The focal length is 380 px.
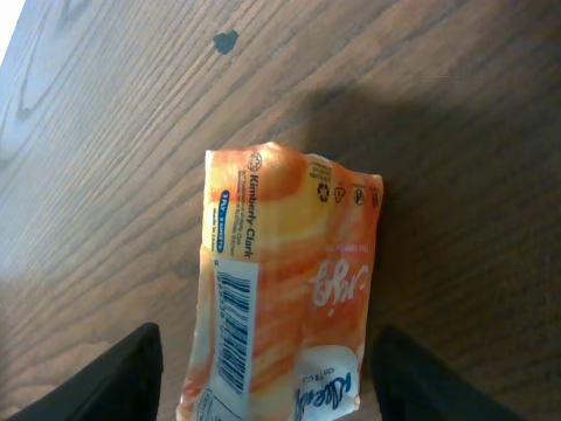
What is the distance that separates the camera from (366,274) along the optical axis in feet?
0.329

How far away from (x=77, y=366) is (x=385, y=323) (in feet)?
0.731

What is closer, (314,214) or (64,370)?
(314,214)

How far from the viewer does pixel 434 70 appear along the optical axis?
0.113 m

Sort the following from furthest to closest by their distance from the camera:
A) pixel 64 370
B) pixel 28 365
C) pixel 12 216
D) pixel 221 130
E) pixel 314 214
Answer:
pixel 12 216
pixel 28 365
pixel 64 370
pixel 221 130
pixel 314 214

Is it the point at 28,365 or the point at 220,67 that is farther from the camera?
the point at 28,365

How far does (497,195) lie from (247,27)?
0.395ft

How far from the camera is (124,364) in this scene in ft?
0.242

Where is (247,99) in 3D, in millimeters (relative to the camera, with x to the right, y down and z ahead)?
(-14, -47, 160)

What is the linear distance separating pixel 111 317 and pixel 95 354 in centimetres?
3.3

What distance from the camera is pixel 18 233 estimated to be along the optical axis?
334 millimetres

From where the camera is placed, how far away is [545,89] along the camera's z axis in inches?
3.76

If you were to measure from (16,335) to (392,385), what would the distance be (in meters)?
0.361

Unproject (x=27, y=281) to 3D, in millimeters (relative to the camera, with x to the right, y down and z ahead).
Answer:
(-217, 61, 313)

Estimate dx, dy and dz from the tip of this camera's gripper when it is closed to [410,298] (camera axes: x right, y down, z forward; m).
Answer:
(0.044, -0.008, 0.018)

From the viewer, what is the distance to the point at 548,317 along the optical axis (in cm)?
9.3

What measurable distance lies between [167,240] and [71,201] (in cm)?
12.1

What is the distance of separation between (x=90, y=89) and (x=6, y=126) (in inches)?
7.51

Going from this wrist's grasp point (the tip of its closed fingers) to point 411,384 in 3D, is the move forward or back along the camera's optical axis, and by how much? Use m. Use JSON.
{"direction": "back", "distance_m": 0.026}

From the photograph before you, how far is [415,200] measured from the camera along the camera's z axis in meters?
0.114

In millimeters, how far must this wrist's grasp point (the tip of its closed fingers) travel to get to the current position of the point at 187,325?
93

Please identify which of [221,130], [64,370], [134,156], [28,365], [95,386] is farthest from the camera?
[28,365]

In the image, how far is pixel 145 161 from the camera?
20.7 centimetres

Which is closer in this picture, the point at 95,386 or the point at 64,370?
the point at 95,386

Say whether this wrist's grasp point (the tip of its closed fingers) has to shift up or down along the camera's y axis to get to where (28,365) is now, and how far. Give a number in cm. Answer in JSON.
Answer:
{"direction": "down", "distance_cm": 9.5}

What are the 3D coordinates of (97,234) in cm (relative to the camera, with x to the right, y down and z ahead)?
(-11.7, 1.5, 23.7)

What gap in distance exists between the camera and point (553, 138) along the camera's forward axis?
0.094 metres
